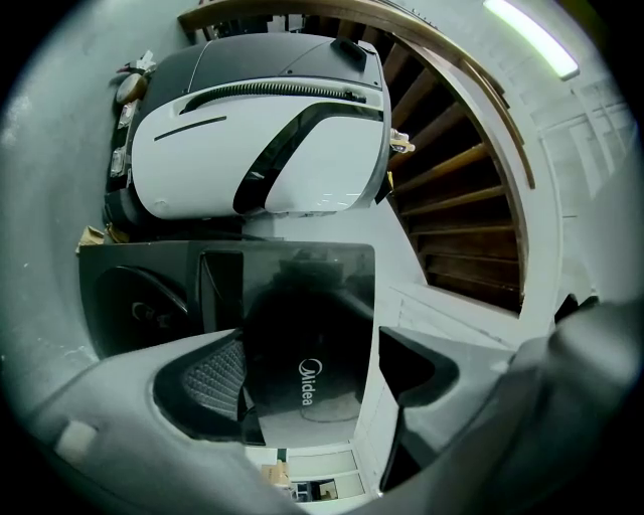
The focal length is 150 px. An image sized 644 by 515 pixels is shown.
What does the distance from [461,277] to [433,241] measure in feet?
1.654

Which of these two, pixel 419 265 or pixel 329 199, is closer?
pixel 329 199

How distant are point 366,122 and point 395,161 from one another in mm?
1301

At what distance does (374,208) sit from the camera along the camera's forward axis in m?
1.724

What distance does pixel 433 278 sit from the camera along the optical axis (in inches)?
72.60

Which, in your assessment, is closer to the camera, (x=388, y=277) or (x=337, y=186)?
(x=337, y=186)

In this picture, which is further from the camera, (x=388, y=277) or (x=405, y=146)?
(x=388, y=277)

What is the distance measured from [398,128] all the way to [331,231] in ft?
4.144

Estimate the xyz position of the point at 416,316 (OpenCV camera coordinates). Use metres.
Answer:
(1.611, 1.039, 2.199)

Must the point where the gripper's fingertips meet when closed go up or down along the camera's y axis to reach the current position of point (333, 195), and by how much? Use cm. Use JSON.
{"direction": "up", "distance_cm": 23.7}

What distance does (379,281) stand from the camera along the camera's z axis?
6.005ft

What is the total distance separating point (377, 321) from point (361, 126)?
3.793 m

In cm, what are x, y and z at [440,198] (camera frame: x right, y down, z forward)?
(104.6, -48.6, 107.7)

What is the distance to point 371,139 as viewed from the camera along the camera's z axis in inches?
14.08

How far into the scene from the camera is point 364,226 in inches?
67.69

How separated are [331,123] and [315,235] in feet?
4.347

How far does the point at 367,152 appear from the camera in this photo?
37.2 cm

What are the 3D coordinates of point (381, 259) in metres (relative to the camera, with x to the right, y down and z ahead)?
(0.758, 0.056, 1.782)

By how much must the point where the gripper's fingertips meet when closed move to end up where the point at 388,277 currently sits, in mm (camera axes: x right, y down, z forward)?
(876, 237, 1728)

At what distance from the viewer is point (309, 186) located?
1.362 feet

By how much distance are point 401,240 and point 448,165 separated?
107.7 cm

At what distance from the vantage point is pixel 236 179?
0.349 metres

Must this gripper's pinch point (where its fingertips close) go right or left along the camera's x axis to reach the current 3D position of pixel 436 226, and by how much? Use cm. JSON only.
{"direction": "right", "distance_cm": 117.1}

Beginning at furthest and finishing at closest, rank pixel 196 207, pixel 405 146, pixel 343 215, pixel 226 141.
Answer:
pixel 343 215 > pixel 405 146 > pixel 196 207 > pixel 226 141

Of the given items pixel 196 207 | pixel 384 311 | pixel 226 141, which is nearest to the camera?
pixel 226 141

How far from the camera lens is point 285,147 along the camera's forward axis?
0.340 meters

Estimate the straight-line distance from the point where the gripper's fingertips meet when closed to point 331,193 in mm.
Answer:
412
